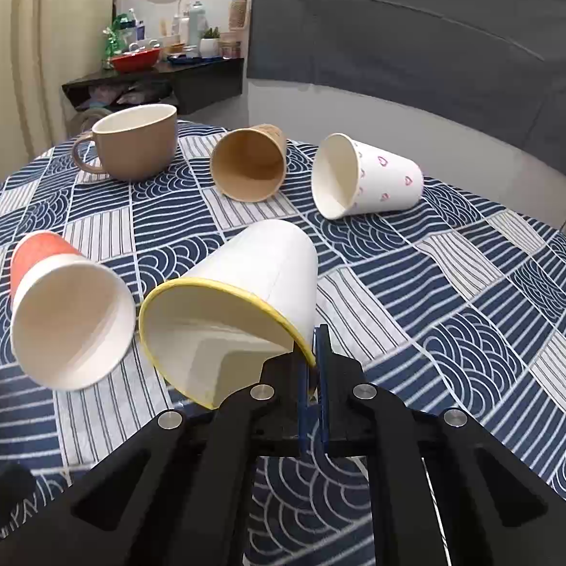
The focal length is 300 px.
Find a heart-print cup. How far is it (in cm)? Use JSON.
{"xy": [366, 176], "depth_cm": 22.4}
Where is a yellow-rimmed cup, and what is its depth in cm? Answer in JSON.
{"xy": [233, 311], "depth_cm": 14.2}
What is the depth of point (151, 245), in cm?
21.7
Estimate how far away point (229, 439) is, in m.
0.06
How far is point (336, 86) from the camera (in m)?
0.79
